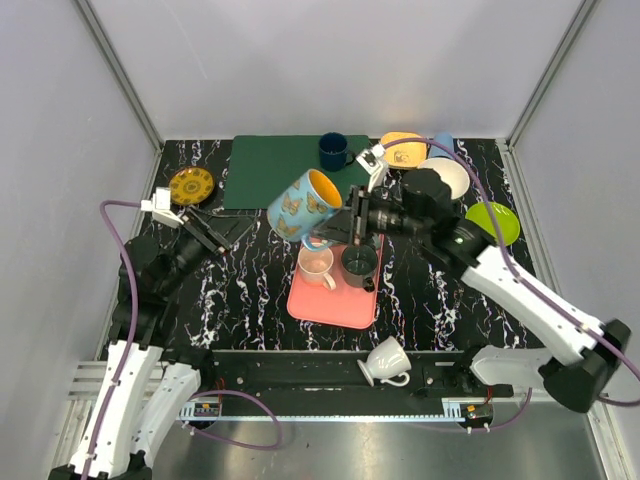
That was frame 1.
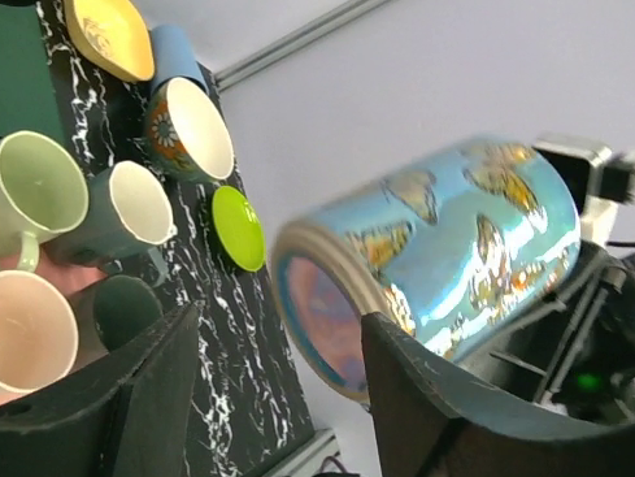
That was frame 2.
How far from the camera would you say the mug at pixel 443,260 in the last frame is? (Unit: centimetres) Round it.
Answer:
18
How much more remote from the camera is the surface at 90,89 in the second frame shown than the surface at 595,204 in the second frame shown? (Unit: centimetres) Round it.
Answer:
33
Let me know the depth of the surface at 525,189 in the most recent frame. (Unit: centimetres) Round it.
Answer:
21
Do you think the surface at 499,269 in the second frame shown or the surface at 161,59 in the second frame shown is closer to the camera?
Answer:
surface at 499,269 in the second frame shown
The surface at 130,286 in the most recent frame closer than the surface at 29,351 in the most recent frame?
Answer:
No
